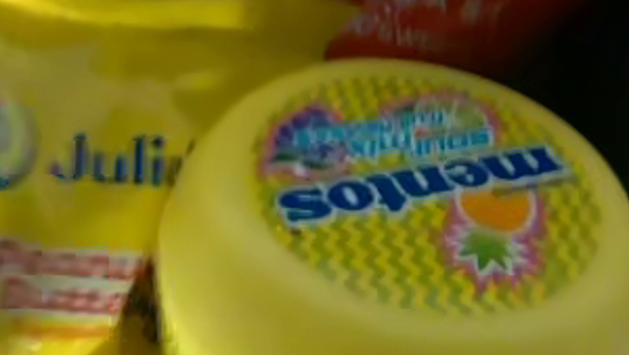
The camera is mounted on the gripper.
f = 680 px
### From where the camera stands, is pixel [250, 280] or pixel [139, 316] closer?
Pixel [250, 280]

### Compare the depth of pixel [502, 173] and pixel [521, 13]. Which is farther?
Pixel [521, 13]

### Estimate the distance between the camera and pixel [206, 108].
88 millimeters

### So how far away from us is pixel [120, 345] in this picture?
95 millimeters

### Could you estimate how far pixel [258, 145] is from the camera?
76 millimeters

### Calculate the distance from pixel [502, 173] to pixel [206, 108].
37 millimeters

